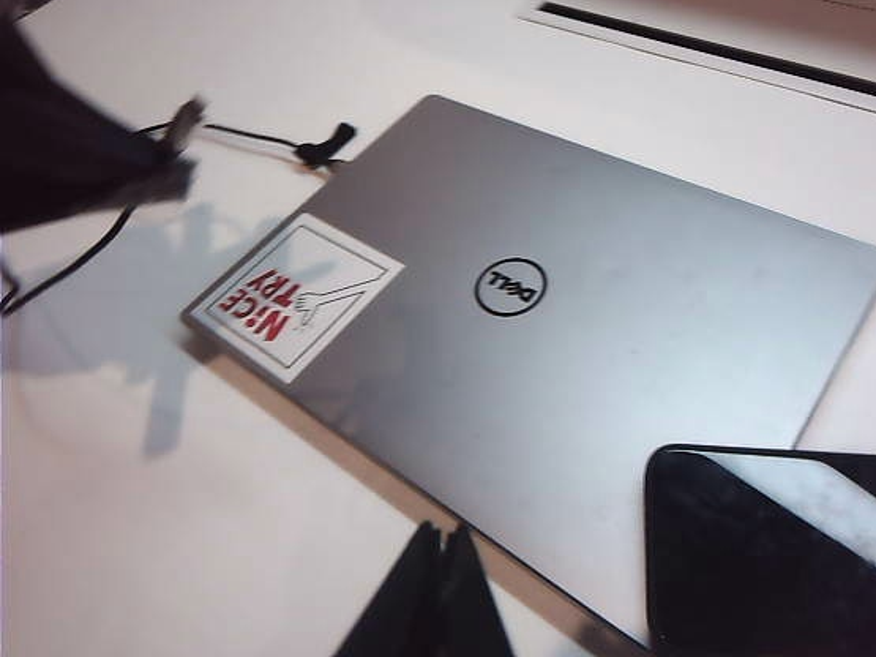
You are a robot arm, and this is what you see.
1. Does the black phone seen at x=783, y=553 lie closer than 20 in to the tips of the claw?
yes
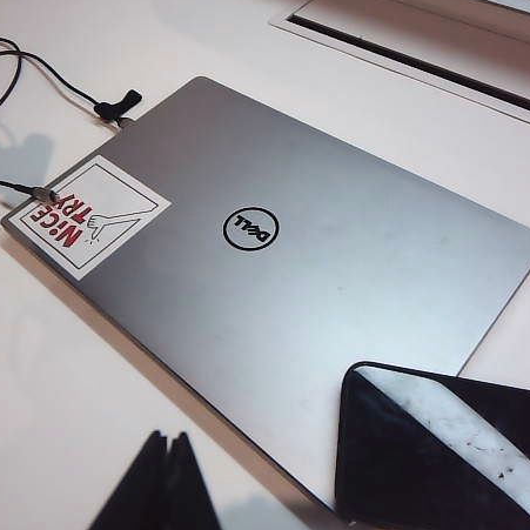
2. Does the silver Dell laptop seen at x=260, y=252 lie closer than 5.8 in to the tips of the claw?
no
